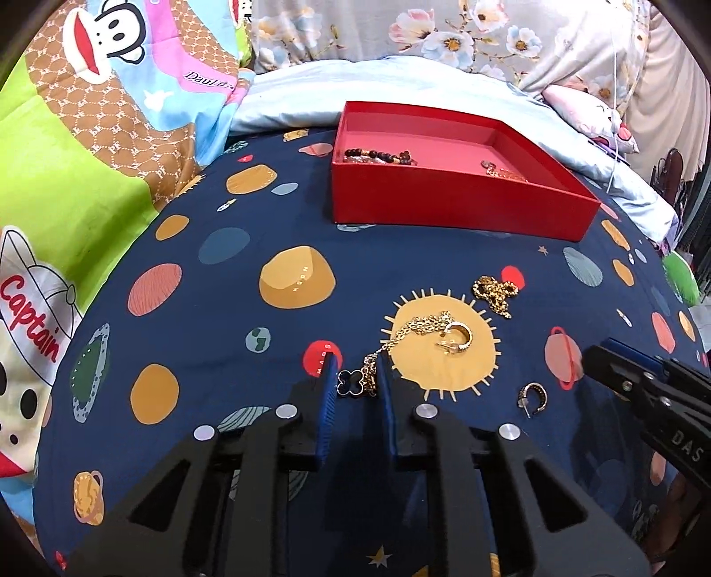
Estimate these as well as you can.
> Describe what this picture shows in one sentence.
A black gripper reaches toward gold-coloured jewelry lying on a dark blue, planet-patterned fabric, with an open red box holding more jewelry behind it and colourful bedding around.
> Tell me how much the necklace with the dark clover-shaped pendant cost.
Can't tell the price from a photo.
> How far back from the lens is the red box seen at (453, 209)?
about 0.185 m
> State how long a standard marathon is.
A standard marathon is about 42.2 kilometres long.
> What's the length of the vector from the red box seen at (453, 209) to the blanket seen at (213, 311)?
about 0.175 m
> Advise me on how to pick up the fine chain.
Grip it gently and lift slowly to avoid tangles.
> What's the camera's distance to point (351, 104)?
about 0.318 m
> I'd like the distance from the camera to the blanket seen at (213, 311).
about 0.146 m
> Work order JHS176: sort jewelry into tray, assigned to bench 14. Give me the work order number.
JHS176
